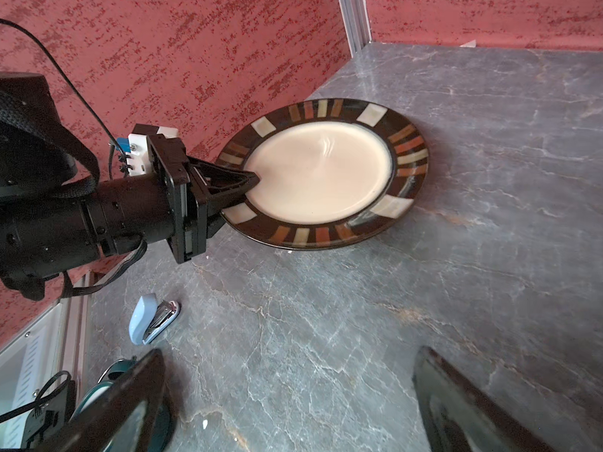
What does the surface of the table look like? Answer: It is grey with a marble-like pattern of thin, pale veins.
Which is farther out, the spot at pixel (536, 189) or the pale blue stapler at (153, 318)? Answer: The pale blue stapler at (153, 318)
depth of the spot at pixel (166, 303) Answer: About 326 millimeters
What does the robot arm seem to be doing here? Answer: Gripping or moving a plate
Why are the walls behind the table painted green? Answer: The walls aren't green; they are a textured pinkish red.
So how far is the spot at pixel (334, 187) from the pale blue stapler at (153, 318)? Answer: About 268 millimeters
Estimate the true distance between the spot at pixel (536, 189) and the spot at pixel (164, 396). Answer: About 416 millimeters
